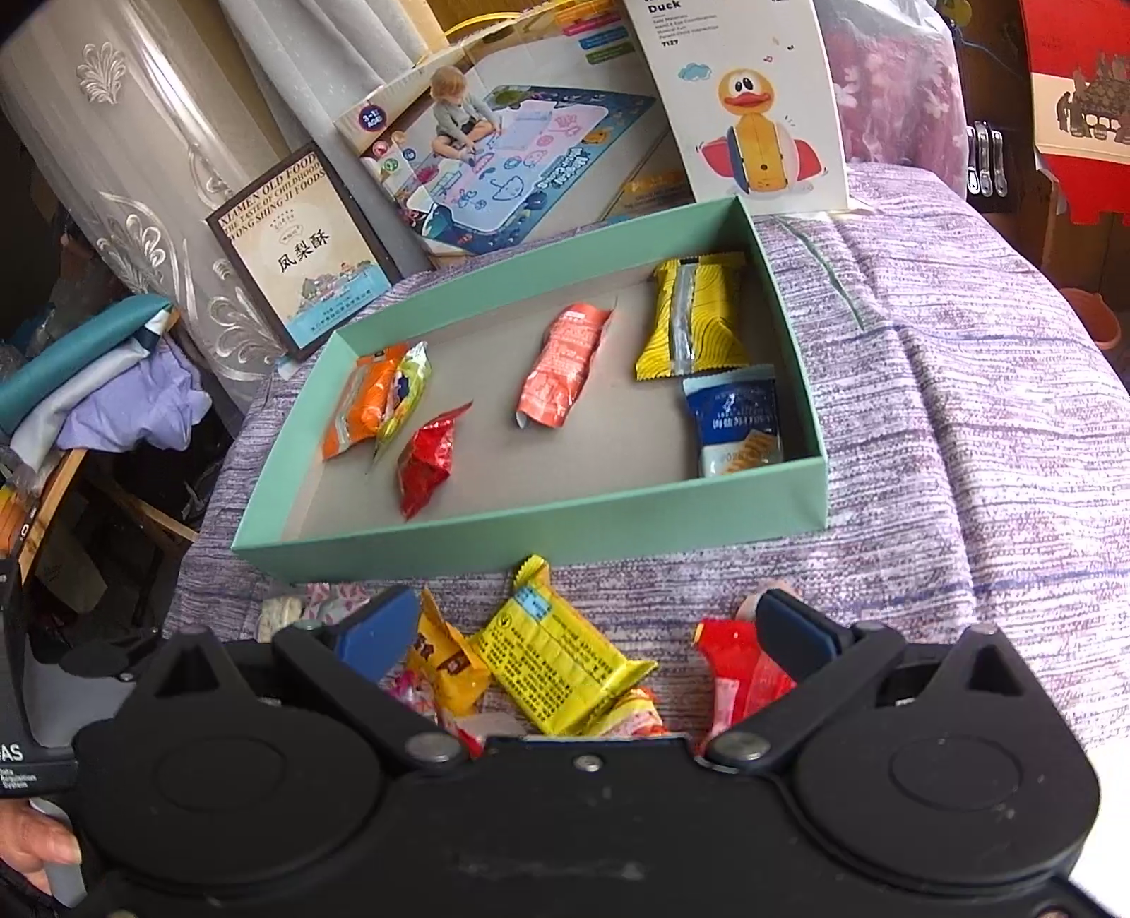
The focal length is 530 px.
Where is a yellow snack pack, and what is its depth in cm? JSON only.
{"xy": [555, 664], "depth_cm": 22.5}
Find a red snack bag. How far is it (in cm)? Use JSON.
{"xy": [558, 374], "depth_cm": 34.3}
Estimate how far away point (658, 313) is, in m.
0.335
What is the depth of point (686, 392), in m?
0.298
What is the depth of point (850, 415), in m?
0.259
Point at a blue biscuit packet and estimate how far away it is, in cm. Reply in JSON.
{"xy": [735, 403], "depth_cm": 27.4}
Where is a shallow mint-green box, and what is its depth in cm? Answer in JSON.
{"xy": [598, 511], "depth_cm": 22.7}
